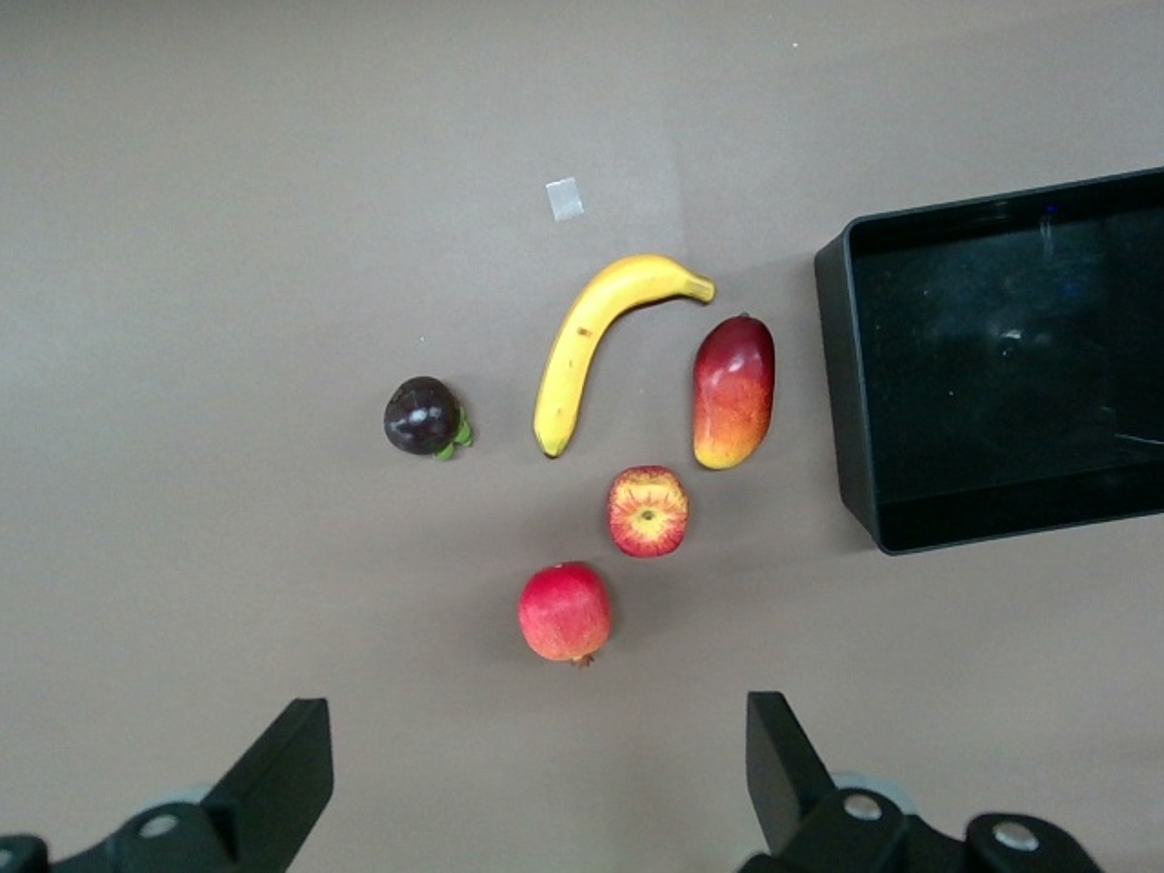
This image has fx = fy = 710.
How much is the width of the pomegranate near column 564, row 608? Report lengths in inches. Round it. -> 3 in
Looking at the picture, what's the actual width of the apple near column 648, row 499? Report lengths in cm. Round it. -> 6 cm
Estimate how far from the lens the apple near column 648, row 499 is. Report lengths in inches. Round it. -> 22 in
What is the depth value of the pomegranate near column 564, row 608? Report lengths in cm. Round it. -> 55 cm
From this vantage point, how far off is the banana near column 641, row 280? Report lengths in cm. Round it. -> 54 cm
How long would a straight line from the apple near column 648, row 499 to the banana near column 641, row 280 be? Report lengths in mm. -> 169 mm
